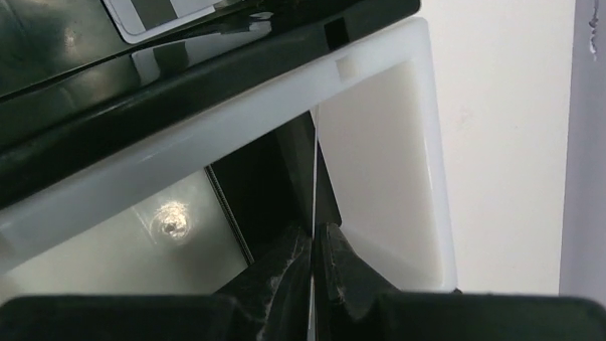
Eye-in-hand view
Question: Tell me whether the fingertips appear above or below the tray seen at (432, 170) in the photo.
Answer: In the photo, the fingertips are below the tray seen at (432, 170).

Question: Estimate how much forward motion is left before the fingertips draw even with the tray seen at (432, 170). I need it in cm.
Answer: 1.1 cm ahead.

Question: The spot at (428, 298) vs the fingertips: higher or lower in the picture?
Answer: The spot at (428, 298) is lower in the picture.

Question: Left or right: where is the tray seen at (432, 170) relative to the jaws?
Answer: The tray seen at (432, 170)? right.

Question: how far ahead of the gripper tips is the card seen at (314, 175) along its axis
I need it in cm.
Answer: 3.8 cm ahead.

